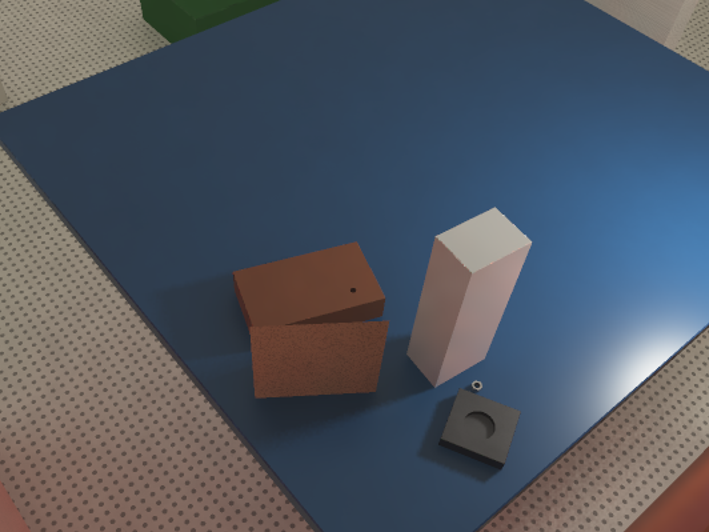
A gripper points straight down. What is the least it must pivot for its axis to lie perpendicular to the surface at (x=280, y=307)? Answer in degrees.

0

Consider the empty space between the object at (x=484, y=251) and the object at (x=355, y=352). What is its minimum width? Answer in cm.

5.0

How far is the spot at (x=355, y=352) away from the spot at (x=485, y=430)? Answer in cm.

20.0

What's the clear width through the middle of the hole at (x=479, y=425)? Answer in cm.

4.0

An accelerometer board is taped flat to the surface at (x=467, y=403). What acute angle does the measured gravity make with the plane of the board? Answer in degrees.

90

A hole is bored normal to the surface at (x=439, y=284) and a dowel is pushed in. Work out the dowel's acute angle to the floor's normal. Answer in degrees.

90

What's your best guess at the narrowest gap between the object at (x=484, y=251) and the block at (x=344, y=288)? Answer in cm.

7.0

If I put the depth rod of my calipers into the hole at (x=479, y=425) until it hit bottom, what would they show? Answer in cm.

0.7

